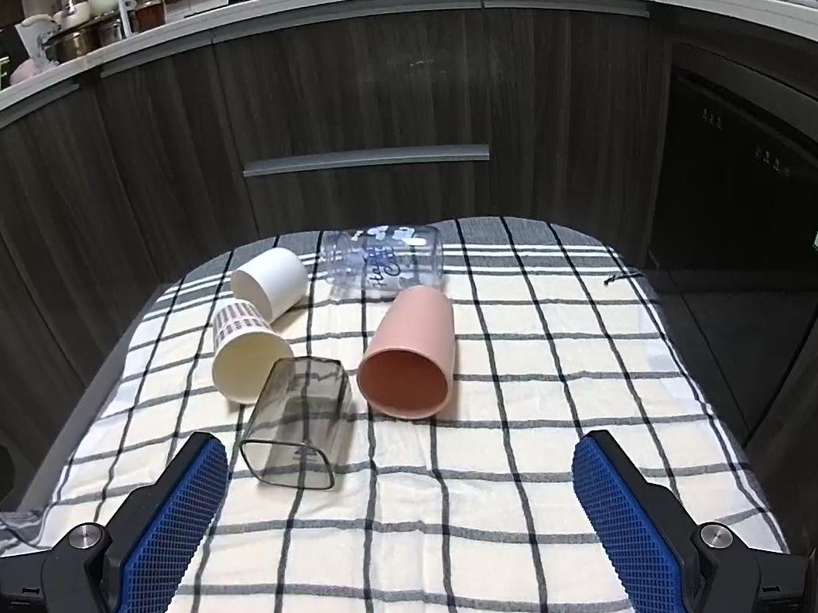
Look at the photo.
Sweeping sideways from the photo's centre, which direction gets you to the plain white cup at (274, 279) before you hit the edge, right or left? left
If someone named the wrong side of the pink cup at (402, 335) for the plain white cup at (274, 279) from the camera's view, which side would a correction say: right or left? left
